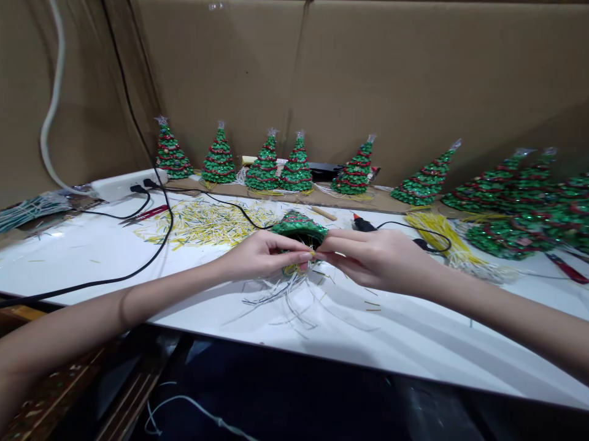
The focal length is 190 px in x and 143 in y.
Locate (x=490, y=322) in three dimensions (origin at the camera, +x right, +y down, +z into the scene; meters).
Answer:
(0.158, 0.112, 0.188)

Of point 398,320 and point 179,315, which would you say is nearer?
point 179,315

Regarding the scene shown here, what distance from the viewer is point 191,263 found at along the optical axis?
281 millimetres

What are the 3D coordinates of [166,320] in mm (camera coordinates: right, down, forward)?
(-150, 157, 201)

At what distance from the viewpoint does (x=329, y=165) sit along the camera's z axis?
2.092 ft

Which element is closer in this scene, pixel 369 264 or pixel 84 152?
pixel 369 264

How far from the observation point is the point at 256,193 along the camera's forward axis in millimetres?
508

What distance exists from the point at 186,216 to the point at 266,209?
0.592ft

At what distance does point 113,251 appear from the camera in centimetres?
26.6

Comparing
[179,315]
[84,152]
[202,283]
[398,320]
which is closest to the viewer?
[202,283]

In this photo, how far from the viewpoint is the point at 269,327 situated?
0.730ft

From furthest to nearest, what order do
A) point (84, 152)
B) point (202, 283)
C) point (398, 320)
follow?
point (84, 152)
point (398, 320)
point (202, 283)

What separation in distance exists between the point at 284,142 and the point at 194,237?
0.42m

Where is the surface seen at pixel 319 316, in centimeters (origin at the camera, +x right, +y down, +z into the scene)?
(2.9, 16.1, 24.8)

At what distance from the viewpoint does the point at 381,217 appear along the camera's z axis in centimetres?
50.7

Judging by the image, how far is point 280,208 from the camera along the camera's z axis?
1.560ft

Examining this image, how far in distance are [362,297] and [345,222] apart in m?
0.23

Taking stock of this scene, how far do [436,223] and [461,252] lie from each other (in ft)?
0.37

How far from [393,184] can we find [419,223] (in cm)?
23.9

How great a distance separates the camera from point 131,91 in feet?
1.27

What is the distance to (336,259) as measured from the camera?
0.21 metres

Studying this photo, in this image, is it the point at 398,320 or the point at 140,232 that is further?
the point at 140,232

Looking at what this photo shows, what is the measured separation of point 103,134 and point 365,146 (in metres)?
0.59
